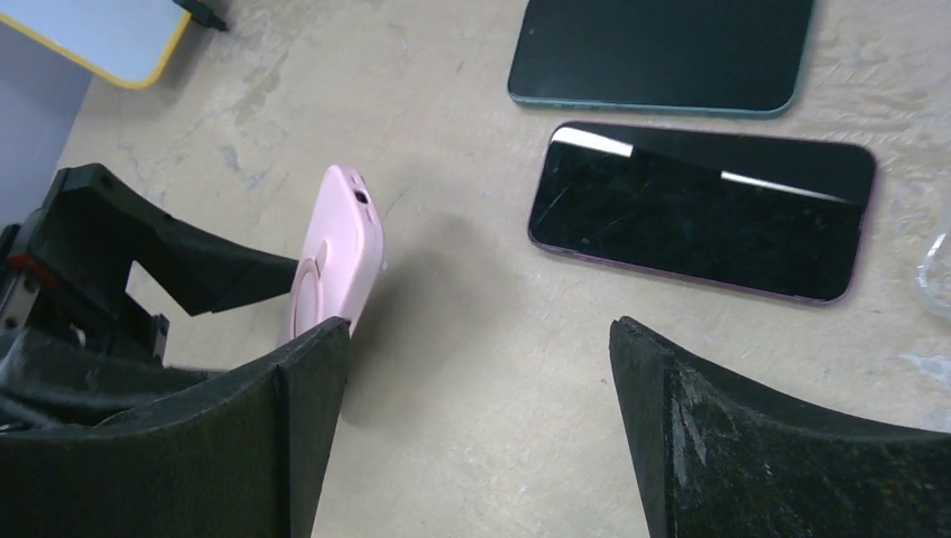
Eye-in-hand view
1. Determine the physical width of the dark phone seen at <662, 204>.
68 millimeters
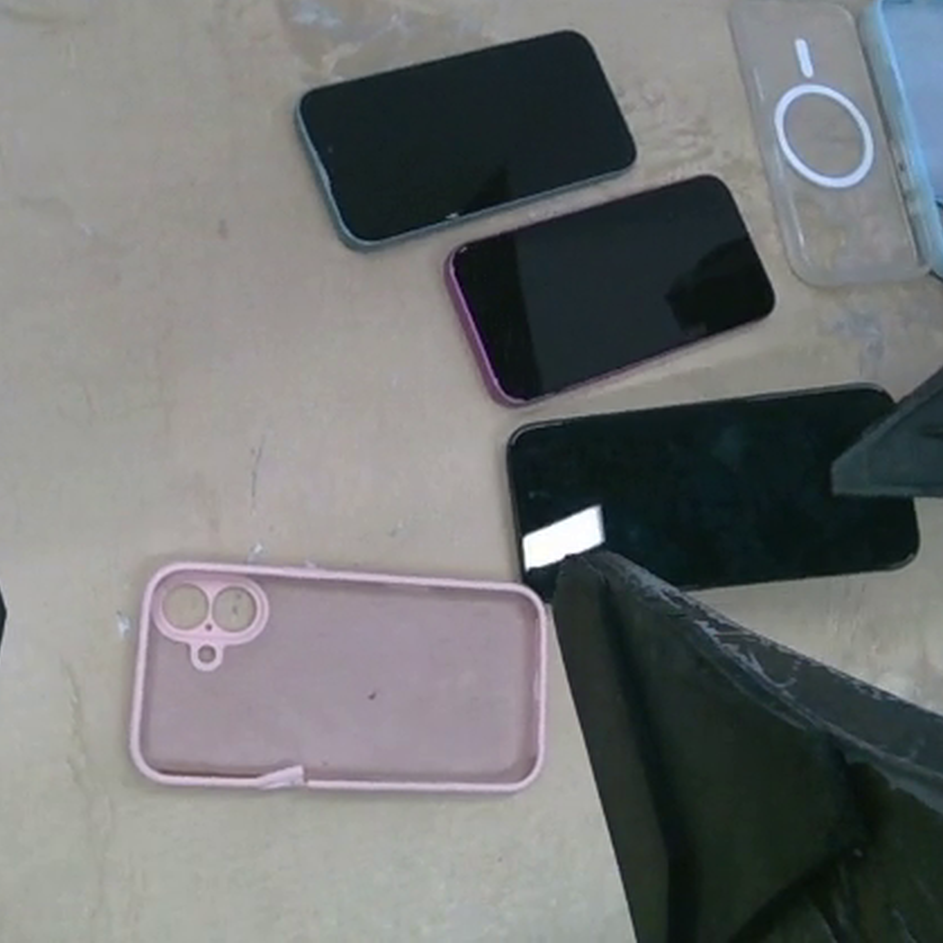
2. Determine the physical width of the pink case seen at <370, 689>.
77 millimeters
